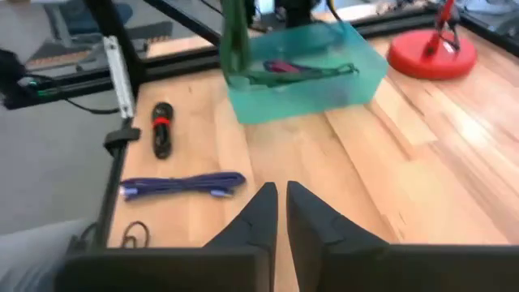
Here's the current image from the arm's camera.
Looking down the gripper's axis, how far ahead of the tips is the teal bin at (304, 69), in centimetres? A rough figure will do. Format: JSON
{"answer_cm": 42}
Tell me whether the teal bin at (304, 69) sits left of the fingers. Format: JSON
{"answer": false}
